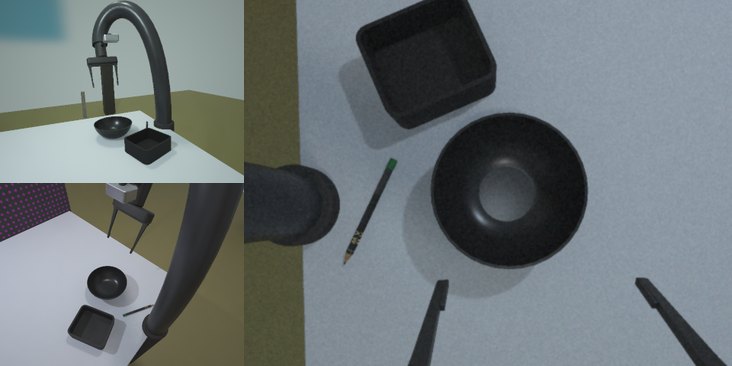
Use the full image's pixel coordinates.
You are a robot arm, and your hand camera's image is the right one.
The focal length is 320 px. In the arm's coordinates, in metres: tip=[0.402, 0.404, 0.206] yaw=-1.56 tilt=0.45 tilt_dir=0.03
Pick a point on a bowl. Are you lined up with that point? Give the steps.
Bowl: pixel (509, 191)
Spot straight below the gripper: (516, 251)
Offset right in the picture: about -0.006 m
Offset up in the picture: about 0.065 m
Picture right, in the arm's axes = (cos(yaw), sin(yaw)) = (cos(-1.56), sin(-1.56)) = (0.011, -1.000)
Picture up, in the arm's axes = (-sin(yaw), cos(yaw)) = (1.000, 0.011)
Move = offset right * picture right + offset up * picture up = -0.006 * (0.011, -1.000) + 0.065 * (1.000, 0.011) = (0.065, 0.007) m
Target = tip + move = (0.402, 0.404) + (0.065, 0.007) = (0.467, 0.411) m
Distance to move = sqrt(0.065^2 + 0.007^2) = 0.065 m
Lined up (within 0.02 m)? 0.065 >= 0.02, so no
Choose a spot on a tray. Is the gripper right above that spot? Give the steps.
Tray: pixel (428, 59)
Spot straight below the gripper: (516, 251)
Offset right in the picture: about -0.097 m
Offset up in the picture: about 0.222 m
Picture right, in the arm's axes = (cos(yaw), sin(yaw)) = (cos(-1.56), sin(-1.56)) = (0.011, -1.000)
Picture up, in the arm's axes = (-sin(yaw), cos(yaw)) = (1.000, 0.011)
Move = offset right * picture right + offset up * picture up = -0.097 * (0.011, -1.000) + 0.222 * (1.000, 0.011) = (0.221, 0.099) m
Target = tip + move = (0.402, 0.404) + (0.221, 0.099) = (0.623, 0.503) m
Distance to move = sqrt(0.221^2 + 0.099^2) = 0.242 m
Lined up (within 0.02 m)? 0.242 >= 0.02, so no
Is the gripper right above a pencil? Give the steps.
Pencil: pixel (370, 208)
Spot straight below the gripper: (516, 251)
Offset right in the picture: about -0.161 m
Offset up in the picture: about 0.048 m
Picture right, in the arm's axes = (cos(yaw), sin(yaw)) = (cos(-1.56), sin(-1.56)) = (0.011, -1.000)
Picture up, in the arm's axes = (-sin(yaw), cos(yaw)) = (1.000, 0.011)
Move = offset right * picture right + offset up * picture up = -0.161 * (0.011, -1.000) + 0.048 * (1.000, 0.011) = (0.046, 0.162) m
Target = tip + move = (0.402, 0.404) + (0.046, 0.162) = (0.448, 0.566) m
Distance to move = sqrt(0.046^2 + 0.162^2) = 0.168 m
Lined up (within 0.02 m)? 0.168 >= 0.02, so no
